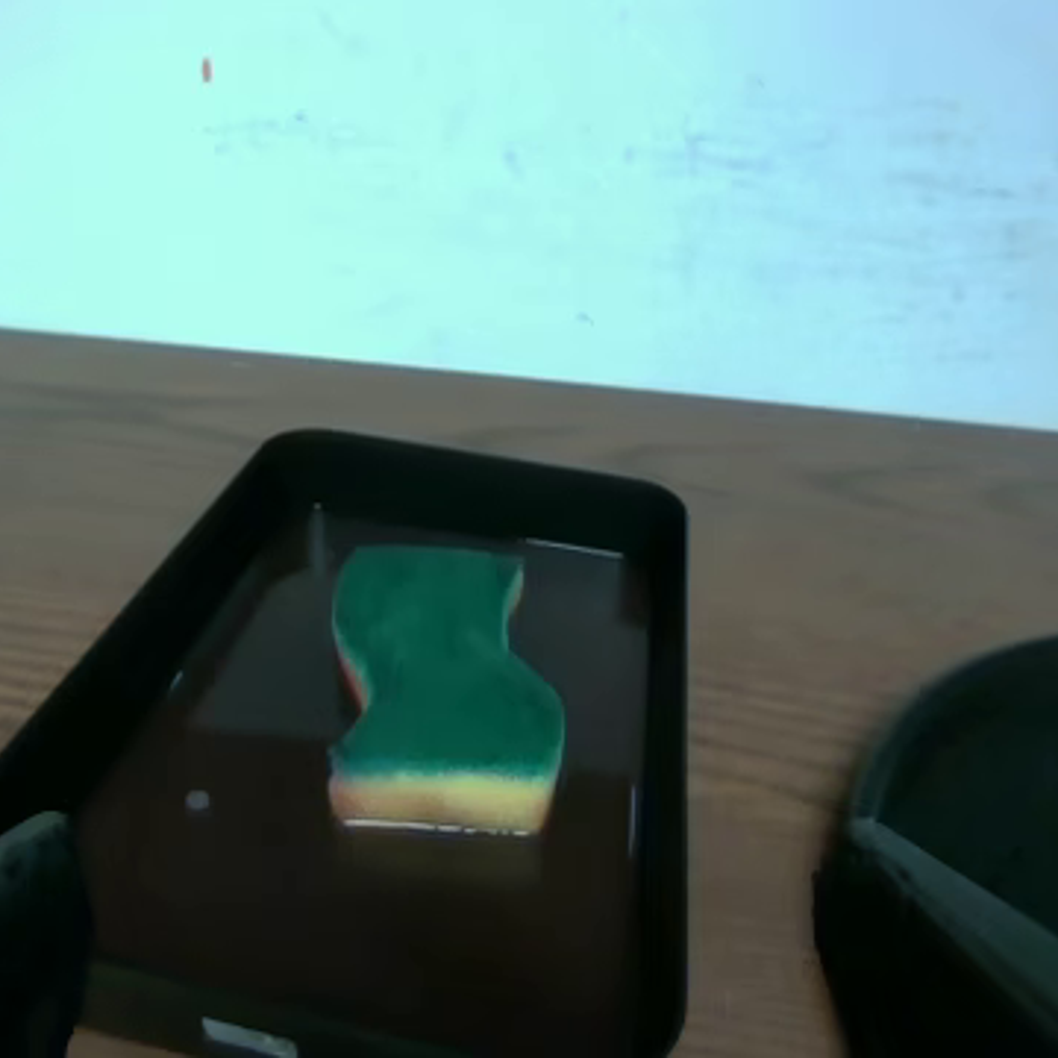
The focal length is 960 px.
### If this photo were placed immediately to the right of another photo, would the wet-looking rectangular tray @ <310, 936> be closer to the join than to this photo's outer edge?
yes

### Moving sideways at a steady speed, the wet-looking rectangular tray @ <310, 936> would exit the picture slowest by heading which way, right or left?
right

